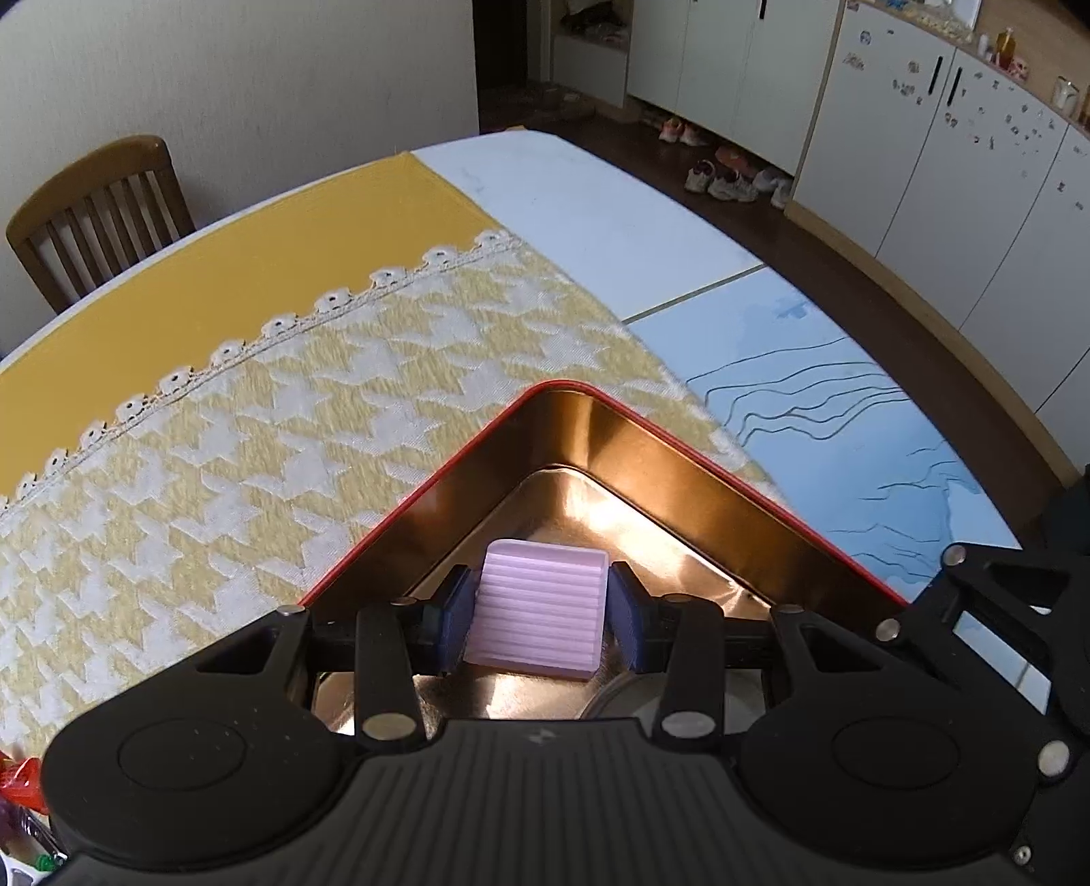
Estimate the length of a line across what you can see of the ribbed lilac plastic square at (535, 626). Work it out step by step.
Actual size: about 3.9 cm
Endpoints: (530, 672), (545, 544)
Size in the image = sqrt((545 - 530)^2 + (672 - 544)^2) = 129 px
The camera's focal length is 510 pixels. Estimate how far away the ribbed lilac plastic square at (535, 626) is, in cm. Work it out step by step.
Depth = focal length * actual size / size in the image = 510 * 3.9 / 129 = 15.4 cm
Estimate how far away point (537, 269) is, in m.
0.28
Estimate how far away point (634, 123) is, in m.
2.15
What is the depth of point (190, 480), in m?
0.20
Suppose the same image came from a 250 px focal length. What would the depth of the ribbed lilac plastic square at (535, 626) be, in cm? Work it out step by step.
Depth = focal length * actual size / size in the image = 250 * 3.9 / 129 = 7.6 cm
